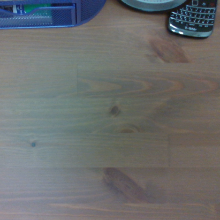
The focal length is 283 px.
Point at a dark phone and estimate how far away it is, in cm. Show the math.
Pixel: (193, 19)
Edges: (169, 15), (214, 19)
Apparent span = sqrt((214 - 169)^2 + (19 - 15)^2) = 45 px
Physical span: about 5.1 cm
Distance = focal length * physical span / apparent span = 283 * 5.1 / 45 = 32.1 cm
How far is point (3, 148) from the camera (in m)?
0.330
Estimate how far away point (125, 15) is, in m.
0.342
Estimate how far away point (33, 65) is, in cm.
33.9
